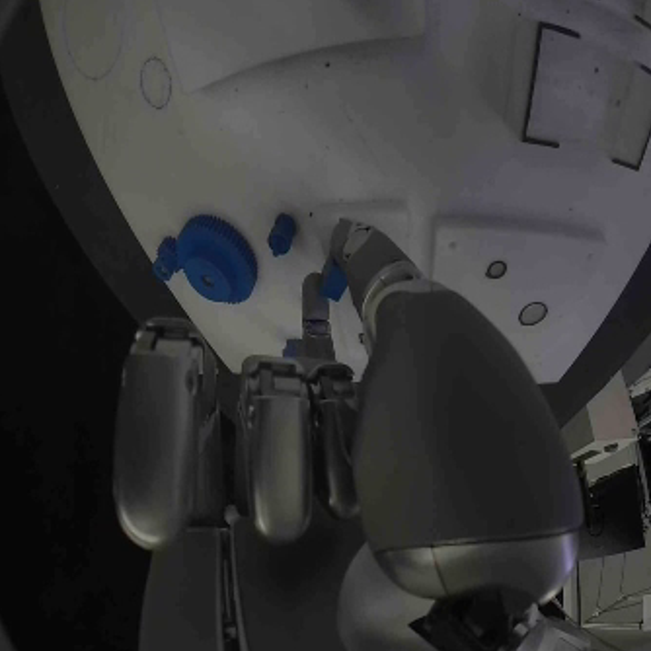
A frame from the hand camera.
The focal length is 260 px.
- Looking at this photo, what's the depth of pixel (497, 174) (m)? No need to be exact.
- 0.11 m
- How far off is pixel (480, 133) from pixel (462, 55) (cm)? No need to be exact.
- 3 cm
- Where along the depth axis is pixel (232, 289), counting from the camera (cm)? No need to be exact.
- 18 cm
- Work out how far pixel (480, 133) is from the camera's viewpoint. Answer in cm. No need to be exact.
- 10 cm
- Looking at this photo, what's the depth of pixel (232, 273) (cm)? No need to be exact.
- 18 cm
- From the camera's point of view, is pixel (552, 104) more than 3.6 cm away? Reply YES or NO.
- YES
